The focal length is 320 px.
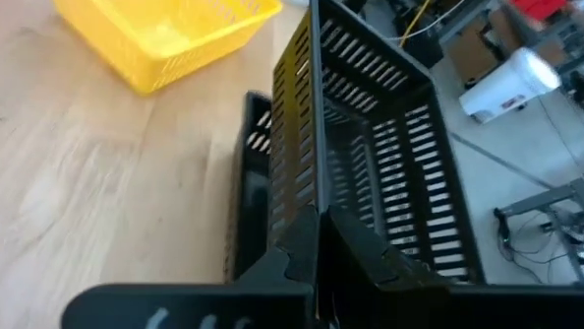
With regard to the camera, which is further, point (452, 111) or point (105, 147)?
point (452, 111)

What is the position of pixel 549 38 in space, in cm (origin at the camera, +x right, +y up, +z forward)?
(205.6, 100.3, 256.1)

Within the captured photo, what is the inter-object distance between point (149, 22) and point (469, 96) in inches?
119.12

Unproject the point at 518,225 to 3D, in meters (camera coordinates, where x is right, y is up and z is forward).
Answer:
(1.485, -0.397, 2.096)

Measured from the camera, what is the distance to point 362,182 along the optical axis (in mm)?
199

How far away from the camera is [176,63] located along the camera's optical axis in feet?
0.68

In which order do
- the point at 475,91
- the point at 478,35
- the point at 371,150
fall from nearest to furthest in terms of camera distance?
1. the point at 371,150
2. the point at 475,91
3. the point at 478,35

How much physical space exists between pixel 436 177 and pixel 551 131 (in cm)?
478.9

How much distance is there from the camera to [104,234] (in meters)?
0.17

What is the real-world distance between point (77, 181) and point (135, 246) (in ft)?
0.16

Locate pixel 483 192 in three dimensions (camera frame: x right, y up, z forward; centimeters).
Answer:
(131.4, -19.3, 220.0)

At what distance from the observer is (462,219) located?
0.17 metres

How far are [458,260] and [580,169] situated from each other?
482.5 cm

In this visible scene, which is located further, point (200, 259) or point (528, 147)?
point (528, 147)

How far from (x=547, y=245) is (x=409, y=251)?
257.3 centimetres

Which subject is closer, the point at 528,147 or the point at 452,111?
the point at 452,111

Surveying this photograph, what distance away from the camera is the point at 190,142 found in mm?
230

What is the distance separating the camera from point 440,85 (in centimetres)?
275.4

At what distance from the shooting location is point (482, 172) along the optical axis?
7.670 ft

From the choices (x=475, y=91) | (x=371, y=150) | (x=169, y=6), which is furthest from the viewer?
(x=475, y=91)

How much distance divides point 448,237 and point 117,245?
17.9 cm

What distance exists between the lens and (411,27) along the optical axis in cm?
262.9

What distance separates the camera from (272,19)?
0.36 meters
